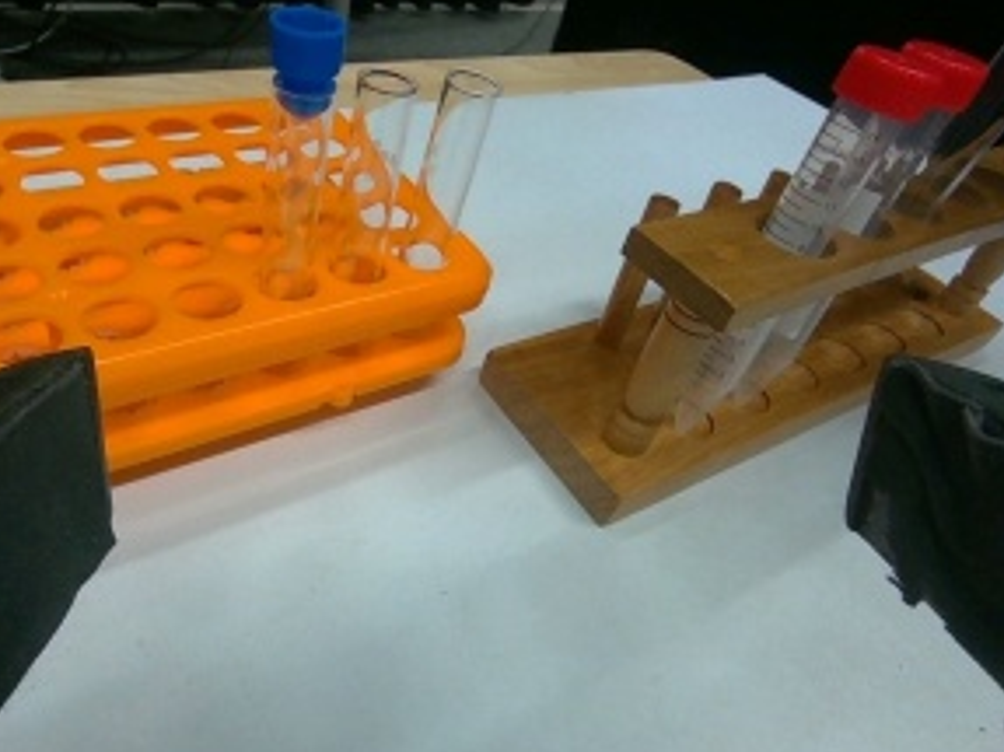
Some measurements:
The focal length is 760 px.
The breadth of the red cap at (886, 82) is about 1.4cm.
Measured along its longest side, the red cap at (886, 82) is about 2.2cm.
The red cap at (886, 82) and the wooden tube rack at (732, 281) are 5.7cm apart.
